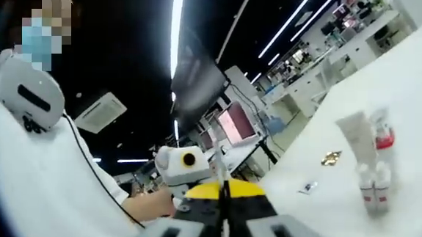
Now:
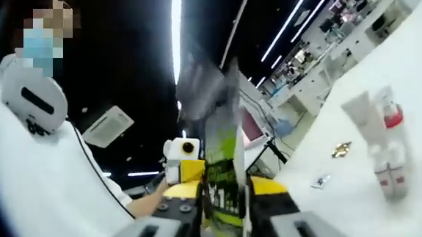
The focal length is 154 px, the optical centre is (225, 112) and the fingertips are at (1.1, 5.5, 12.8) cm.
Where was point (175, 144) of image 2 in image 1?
[174, 155]
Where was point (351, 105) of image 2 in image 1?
[345, 122]
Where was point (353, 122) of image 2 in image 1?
[345, 136]
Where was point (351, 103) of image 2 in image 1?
[344, 120]
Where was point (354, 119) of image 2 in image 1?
[346, 134]
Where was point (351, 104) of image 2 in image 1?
[345, 121]
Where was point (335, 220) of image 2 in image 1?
[318, 227]
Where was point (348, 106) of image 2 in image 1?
[341, 122]
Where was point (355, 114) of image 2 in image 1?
[347, 131]
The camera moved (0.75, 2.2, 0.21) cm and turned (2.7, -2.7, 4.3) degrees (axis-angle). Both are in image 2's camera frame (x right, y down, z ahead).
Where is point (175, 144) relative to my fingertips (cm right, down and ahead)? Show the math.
Same point in image 1: (174, 155)
Lens distortion: too large to triangulate
Depth ≈ 27.7 cm
Right of the camera ≈ -9.5 cm
Down from the camera ≈ 6.0 cm
Offset = (right, down, depth) − fingertips = (-9.5, 6.0, 27.7) − (1.1, 5.5, 12.8) = (-10.6, 0.5, 14.9) cm
If I closed now, would that point be between the fingertips? no
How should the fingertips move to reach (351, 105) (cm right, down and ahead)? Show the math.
Same point in image 1: (345, 122)
Lens distortion: too large to triangulate
Depth ≈ 17.9 cm
Right of the camera ≈ 19.6 cm
Down from the camera ≈ -1.1 cm
Offset = (right, down, depth) − fingertips = (19.6, -1.1, 17.9) − (1.1, 5.5, 12.8) = (18.5, -6.6, 5.1) cm
If I closed now, would that point be between the fingertips? no
